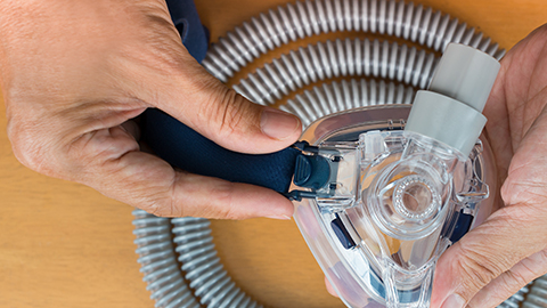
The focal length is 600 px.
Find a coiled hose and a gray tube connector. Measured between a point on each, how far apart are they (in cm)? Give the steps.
Coiled hose: pixel (383, 81), depth ≈ 41.3 cm
Gray tube connector: pixel (455, 98), depth ≈ 25.8 cm
Offset across the image ≈ 4.9 cm
Depth offset = 41.3 - 25.8 = 15.5 cm
Total distance = √(offset across the image² + depth offset²) = √(4.9² + 15.5²) = 16.3 cm
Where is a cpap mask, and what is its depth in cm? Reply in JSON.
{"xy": [394, 246], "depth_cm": 31.5}
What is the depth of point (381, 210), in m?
0.311
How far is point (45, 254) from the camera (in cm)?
42.4
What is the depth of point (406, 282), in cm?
31.9
